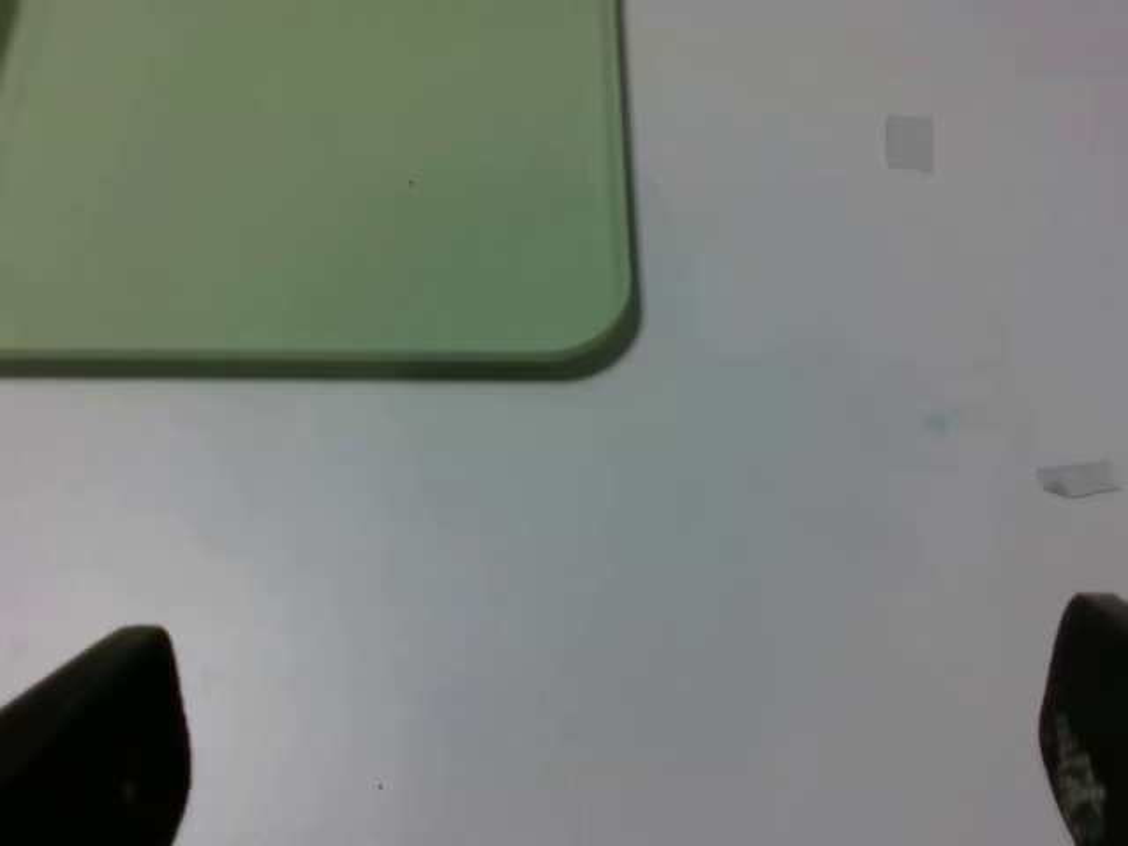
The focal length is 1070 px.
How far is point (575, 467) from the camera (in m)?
0.388
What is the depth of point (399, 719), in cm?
34.3
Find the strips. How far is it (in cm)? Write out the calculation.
Location: (912, 143)
Endpoints: (887, 144), (933, 144)
Apparent size = 933 − 887 = 46 px
Physical size ≈ 2.0 cm
Depth = focal length × physical size ÷ apparent size = 1070 × 2.0 ÷ 46 = 46.5 cm
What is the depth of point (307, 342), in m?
0.402
